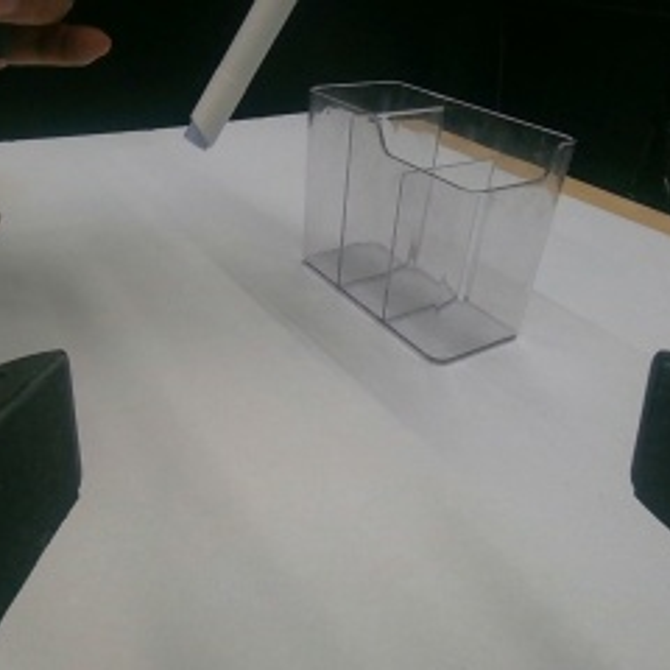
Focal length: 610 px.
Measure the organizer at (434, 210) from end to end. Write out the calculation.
Actual span ≈ 13.0 cm
Edges: (305, 189), (541, 258)
Span in pixels = √((541 − 305)² + (258 − 189)²) = 246 px
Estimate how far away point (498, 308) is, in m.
0.29
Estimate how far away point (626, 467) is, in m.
0.23
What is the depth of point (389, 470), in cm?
22.7
